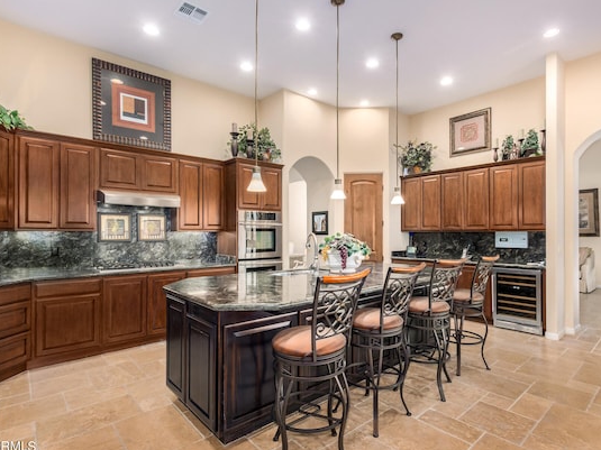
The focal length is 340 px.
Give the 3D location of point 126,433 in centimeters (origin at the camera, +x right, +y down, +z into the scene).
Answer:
(-119, 144, 239)

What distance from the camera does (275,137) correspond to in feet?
18.4

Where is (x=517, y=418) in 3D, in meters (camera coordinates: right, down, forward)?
(1.62, 1.44, 2.45)

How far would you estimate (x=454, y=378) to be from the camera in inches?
123

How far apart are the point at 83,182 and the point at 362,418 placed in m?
3.86

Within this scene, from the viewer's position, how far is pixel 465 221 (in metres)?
5.39

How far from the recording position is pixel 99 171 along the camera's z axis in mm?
4173

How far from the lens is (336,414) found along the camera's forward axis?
8.43 feet

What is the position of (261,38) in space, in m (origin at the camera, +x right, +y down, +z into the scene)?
(-0.45, -2.19, 4.07)

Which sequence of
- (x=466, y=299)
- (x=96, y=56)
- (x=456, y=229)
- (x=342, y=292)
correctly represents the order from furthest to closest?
(x=456, y=229) > (x=96, y=56) > (x=466, y=299) > (x=342, y=292)

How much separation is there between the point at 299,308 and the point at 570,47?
4.65m

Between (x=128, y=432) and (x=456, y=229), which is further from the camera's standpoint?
(x=456, y=229)

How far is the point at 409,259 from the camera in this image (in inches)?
219

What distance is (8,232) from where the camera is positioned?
12.8 feet

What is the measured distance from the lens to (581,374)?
3170mm

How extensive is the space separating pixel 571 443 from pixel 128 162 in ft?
16.5

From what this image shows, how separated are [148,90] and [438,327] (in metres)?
4.65

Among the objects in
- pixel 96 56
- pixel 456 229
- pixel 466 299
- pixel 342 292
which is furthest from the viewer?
pixel 456 229

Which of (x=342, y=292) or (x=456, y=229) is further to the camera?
(x=456, y=229)

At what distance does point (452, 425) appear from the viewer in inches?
93.6

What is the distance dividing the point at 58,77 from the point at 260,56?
2.38 meters

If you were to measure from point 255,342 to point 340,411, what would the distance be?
3.07 feet

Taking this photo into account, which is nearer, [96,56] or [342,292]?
[342,292]
